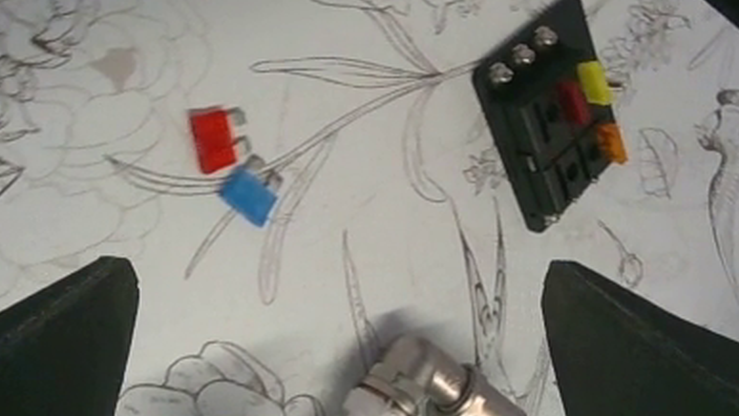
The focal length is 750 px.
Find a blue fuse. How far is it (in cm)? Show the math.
Position in the image: (245, 191)
Opposite edges: (231, 172), (274, 206)
Span in pixels = √((274 - 231)² + (206 - 172)²) = 55 px
Physical span ≈ 1.9 cm
Depth = focal length × physical span / span in pixels = 750 × 1.9 / 55 = 25.9 cm
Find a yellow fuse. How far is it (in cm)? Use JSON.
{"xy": [594, 81], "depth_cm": 31.0}
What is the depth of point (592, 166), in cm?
33.0
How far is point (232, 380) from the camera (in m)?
0.265
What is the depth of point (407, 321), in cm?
30.8
